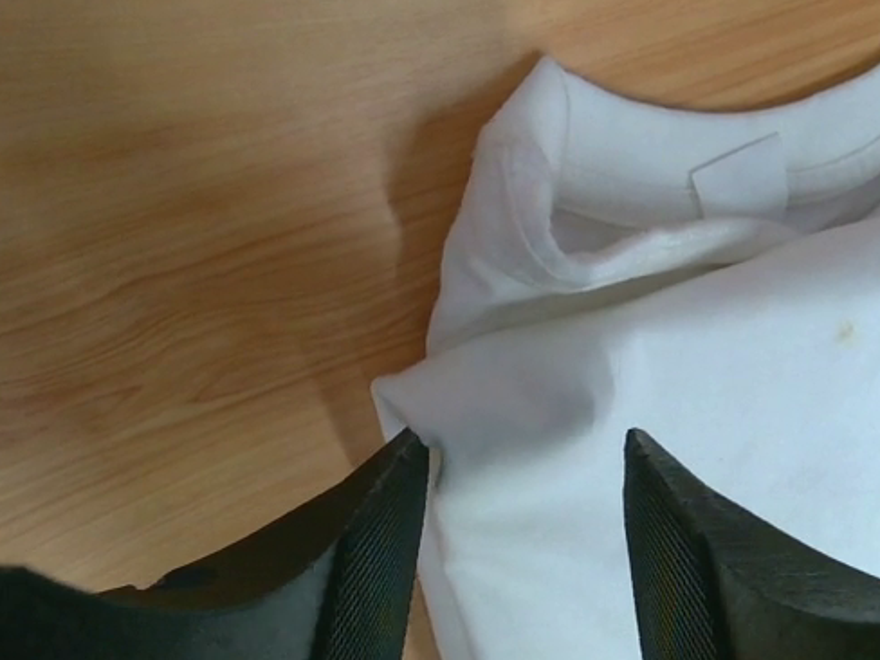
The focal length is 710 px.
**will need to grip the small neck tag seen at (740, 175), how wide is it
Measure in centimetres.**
About 1.9 centimetres across.

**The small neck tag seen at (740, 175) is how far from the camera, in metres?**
Depth: 0.185 metres.

